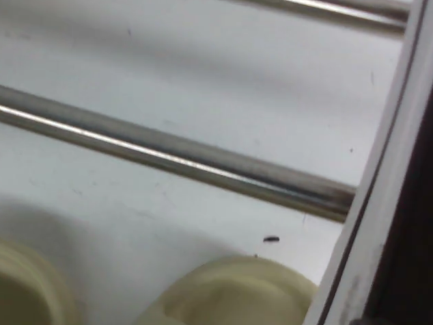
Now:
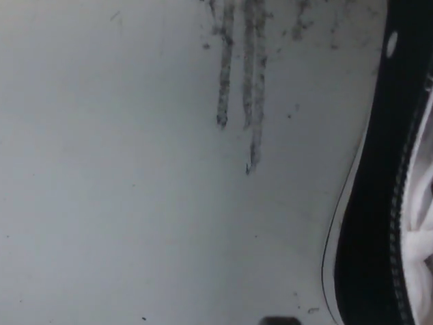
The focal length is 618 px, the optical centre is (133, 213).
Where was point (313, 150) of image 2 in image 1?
out of view
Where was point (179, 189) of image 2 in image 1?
out of view
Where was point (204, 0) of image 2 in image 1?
out of view
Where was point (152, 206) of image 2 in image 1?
out of view
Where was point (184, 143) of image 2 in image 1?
out of view
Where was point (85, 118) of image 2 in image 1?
out of view
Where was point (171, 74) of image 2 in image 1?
out of view
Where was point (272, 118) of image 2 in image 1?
out of view
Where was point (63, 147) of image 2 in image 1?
out of view
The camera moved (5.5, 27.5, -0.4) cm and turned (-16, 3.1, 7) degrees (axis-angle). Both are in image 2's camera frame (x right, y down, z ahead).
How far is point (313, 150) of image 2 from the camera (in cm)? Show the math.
Match in image 1: out of view, so can't triangulate
Estimated depth ≈ 25.3 cm
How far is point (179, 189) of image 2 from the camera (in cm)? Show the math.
Match in image 1: out of view, so can't triangulate
Estimated depth ≈ 25.8 cm
